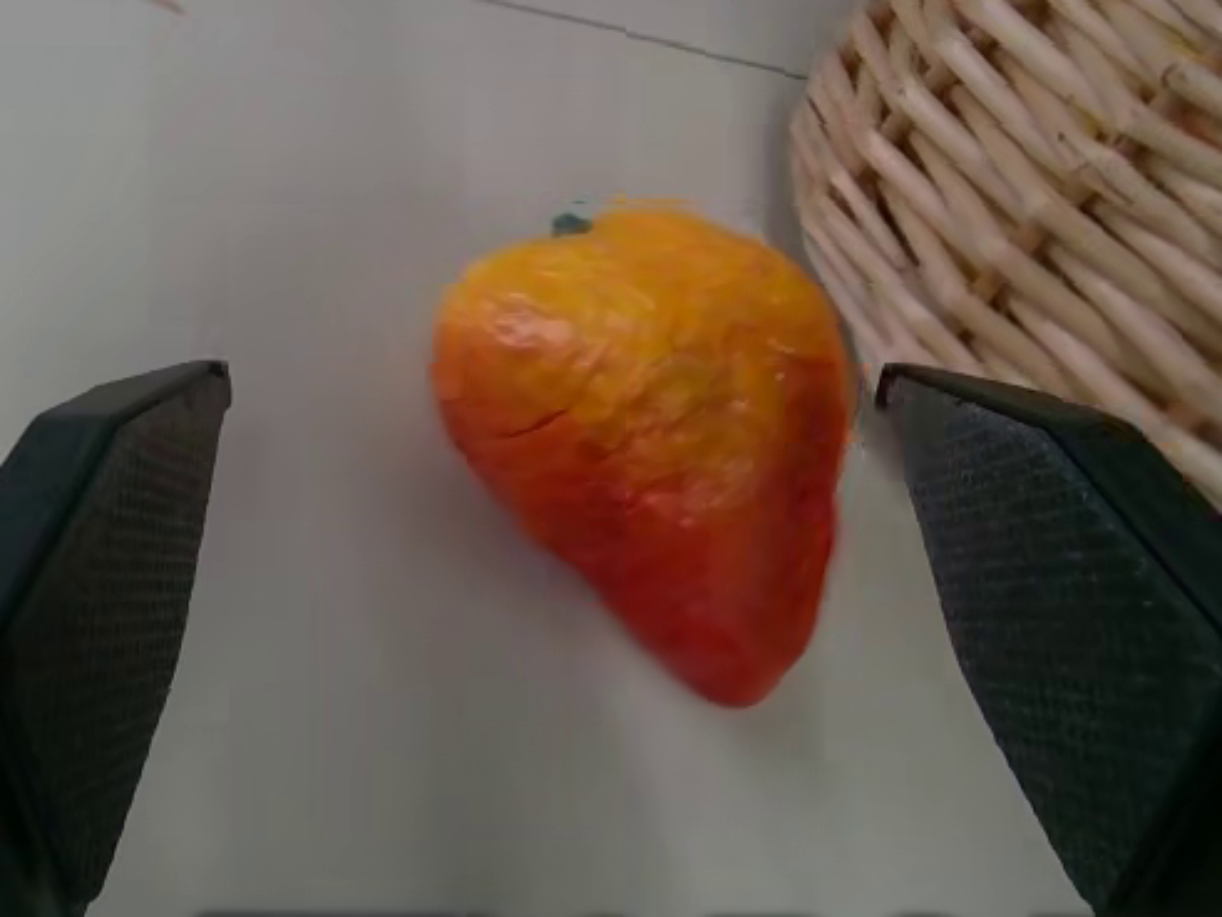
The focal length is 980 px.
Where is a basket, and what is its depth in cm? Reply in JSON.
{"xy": [1027, 135], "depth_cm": 15.1}
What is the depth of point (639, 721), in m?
0.14
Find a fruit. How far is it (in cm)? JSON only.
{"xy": [642, 371], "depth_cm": 12.5}
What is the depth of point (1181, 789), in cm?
6.0
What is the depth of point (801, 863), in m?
0.13
